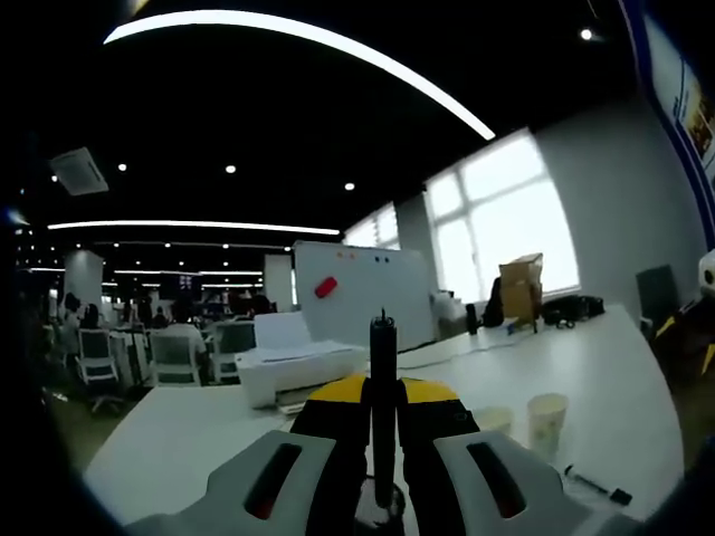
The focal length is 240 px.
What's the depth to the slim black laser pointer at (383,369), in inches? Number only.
4.0
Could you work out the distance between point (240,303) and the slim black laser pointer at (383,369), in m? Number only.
5.254
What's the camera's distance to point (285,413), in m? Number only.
0.518
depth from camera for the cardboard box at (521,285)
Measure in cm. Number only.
136.7
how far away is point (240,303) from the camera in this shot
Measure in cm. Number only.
440.9
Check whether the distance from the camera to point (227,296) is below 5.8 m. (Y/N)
Y
